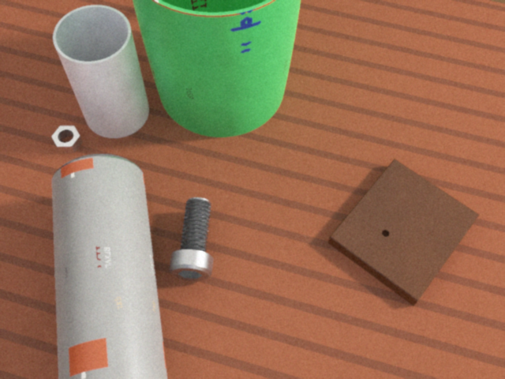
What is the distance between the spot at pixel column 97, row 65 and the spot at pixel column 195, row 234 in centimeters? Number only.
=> 11.1
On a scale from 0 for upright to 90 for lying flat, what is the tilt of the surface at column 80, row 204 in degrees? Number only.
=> 76
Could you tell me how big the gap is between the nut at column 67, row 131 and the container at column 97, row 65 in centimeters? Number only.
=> 0.9
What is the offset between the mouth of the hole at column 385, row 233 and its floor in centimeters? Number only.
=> 0.4
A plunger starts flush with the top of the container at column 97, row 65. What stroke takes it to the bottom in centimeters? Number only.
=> 7.4
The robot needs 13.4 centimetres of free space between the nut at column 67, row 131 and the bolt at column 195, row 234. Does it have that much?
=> Nope.
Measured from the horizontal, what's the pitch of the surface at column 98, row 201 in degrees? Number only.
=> 7
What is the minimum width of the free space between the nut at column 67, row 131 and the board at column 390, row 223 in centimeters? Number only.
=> 17.5
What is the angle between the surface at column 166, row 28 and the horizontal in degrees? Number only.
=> 89
